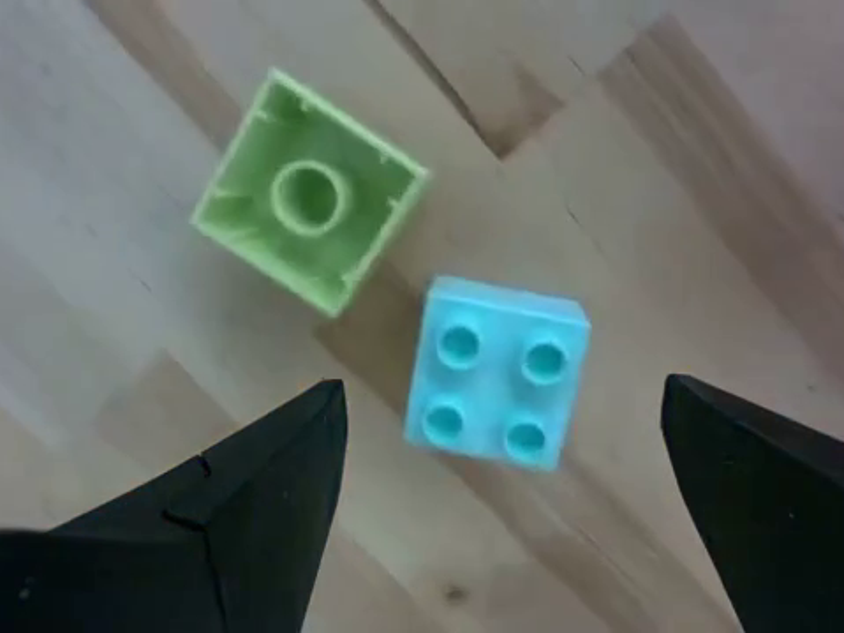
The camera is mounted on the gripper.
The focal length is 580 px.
**Question:** For a person facing the camera, which one is on their right, the small light-teal four-stud block @ (506,335) or the light green plastic block @ (310,198)?
**Answer:** the light green plastic block

**Question:** A hand sweeping in sideways from the right side of the frame would come level with which one first, the small light-teal four-stud block @ (506,335) or the light green plastic block @ (310,198)?
**Answer:** the small light-teal four-stud block

**Question:** Ranking the objects by how close they appear to the image's bottom edge, closest first, does the small light-teal four-stud block @ (506,335) rank above the light green plastic block @ (310,198)?
**Answer:** yes

